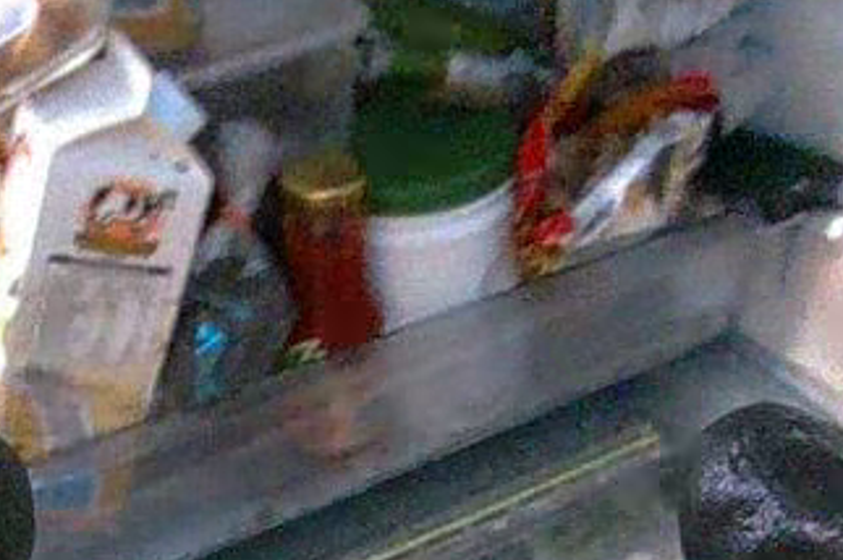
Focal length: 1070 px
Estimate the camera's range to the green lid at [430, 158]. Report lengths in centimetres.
about 50 centimetres

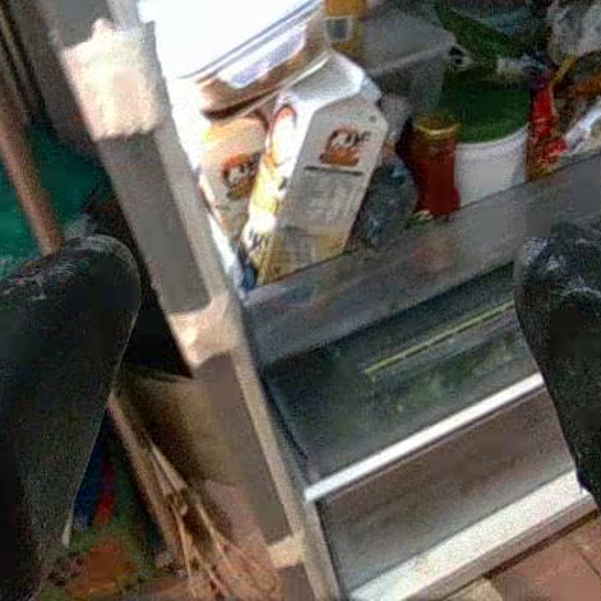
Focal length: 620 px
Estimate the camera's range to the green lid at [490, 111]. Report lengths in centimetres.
about 55 centimetres

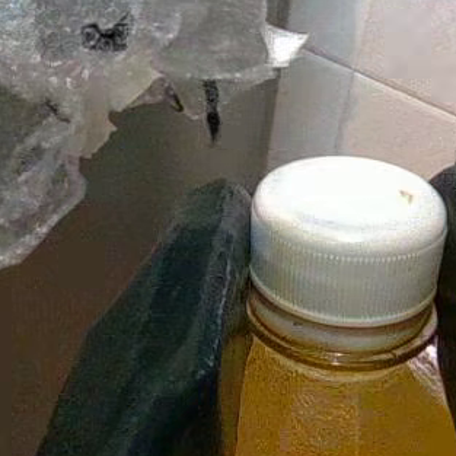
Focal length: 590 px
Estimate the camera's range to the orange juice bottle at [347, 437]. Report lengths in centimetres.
about 8 centimetres

